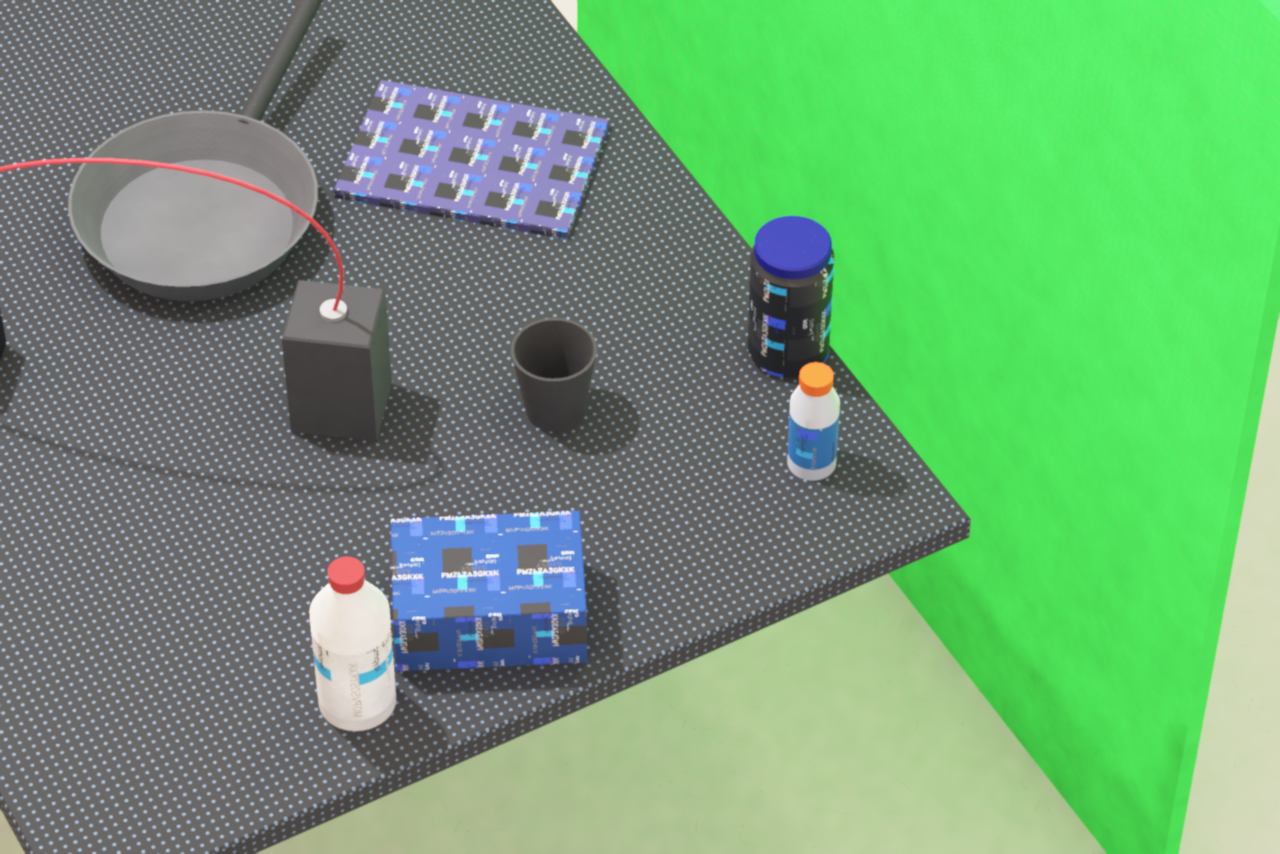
Question: What's the camera depth reading for pixel (803, 179)?
A) 2.22 meters
B) 4.25 meters
Answer: B

Question: How far away from the viewer does the box at pixel (488, 591) sit?
A) 3.27 meters
B) 4.81 meters
C) 2.23 meters
D) 7.08 meters
Answer: A

Question: What's the spatial distance between the box at pixel (488, 591) and pixel (25, 572)?
A) 3.08 meters
B) 0.43 meters
C) 1.60 meters
D) 0.83 meters
Answer: B

Question: Is pixel (835, 331) nearer to the camera than the bottle at pixel (352, 649), or the other way round?
A) the bottle at pixel (352, 649)
B) pixel (835, 331)
Answer: A

Question: Please report how much more distance separates the camera from pixel (643, 745) than from pixel (25, 572).
A) 0.52 meters
B) 0.91 meters
Answer: B

Question: Pick the farther one: pixel (985, 689) or pixel (235, 190).
A) pixel (985, 689)
B) pixel (235, 190)
Answer: A

Question: what depth is the book at pixel (472, 159) at
A) 1.95 meters
B) 3.72 meters
Answer: B

Question: How far apart, point to point, are the book at pixel (472, 159) and pixel (803, 179)?
A) 0.63 meters
B) 0.93 meters
C) 0.43 meters
Answer: A

